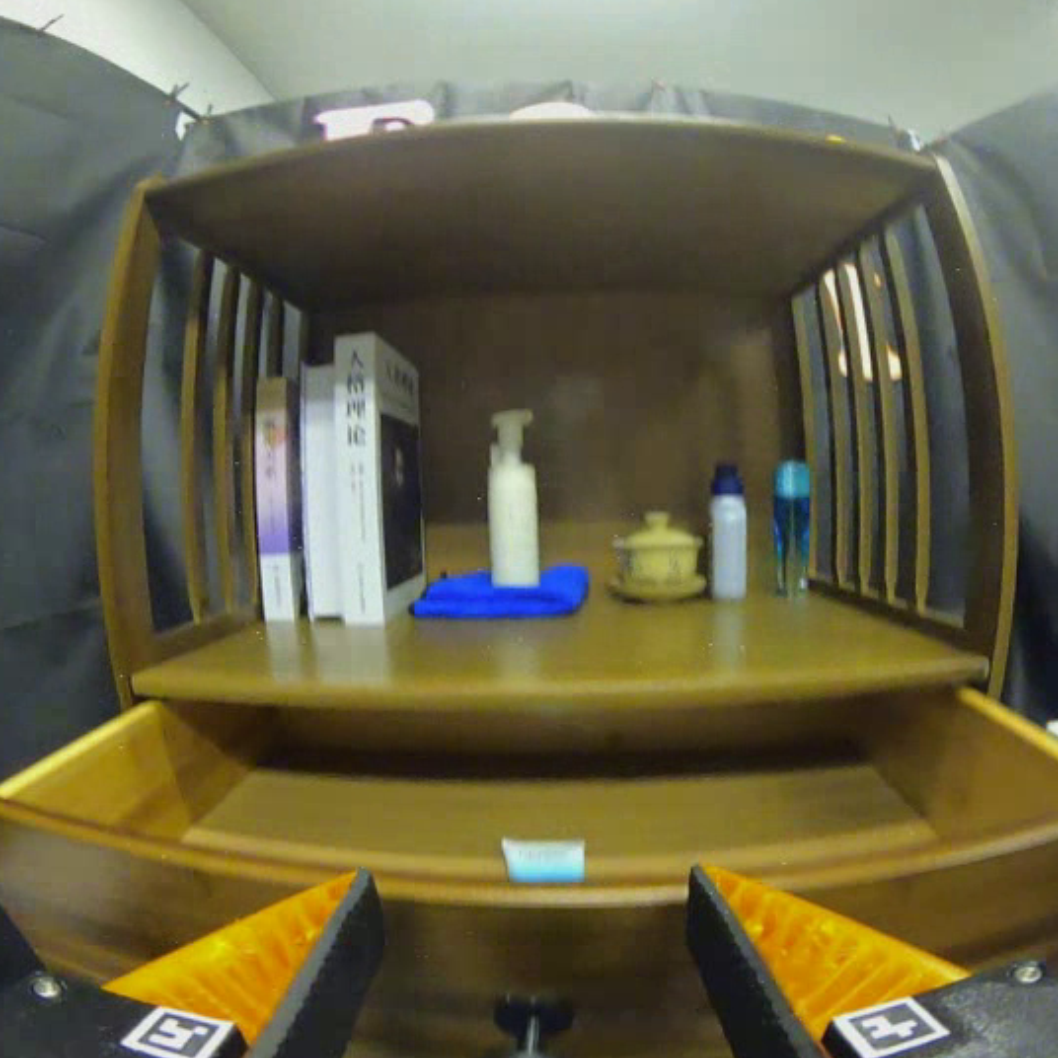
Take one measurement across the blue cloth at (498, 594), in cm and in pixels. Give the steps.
True span ≈ 14.3 cm
Edge pixels: (416, 601), (588, 588)
Span in the image = sqrt((588 - 416)^2 + (601 - 588)^2) = 172 px
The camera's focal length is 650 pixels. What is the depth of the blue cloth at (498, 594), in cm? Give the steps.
Depth = focal length * true span / span in the image = 650 * 14.3 / 172 = 54.0 cm
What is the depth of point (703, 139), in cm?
28.6
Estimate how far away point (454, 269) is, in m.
0.536
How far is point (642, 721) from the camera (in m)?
0.471
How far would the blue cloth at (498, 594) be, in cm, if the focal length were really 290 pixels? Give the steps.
Depth = focal length * true span / span in the image = 290 * 14.3 / 172 = 24.1 cm
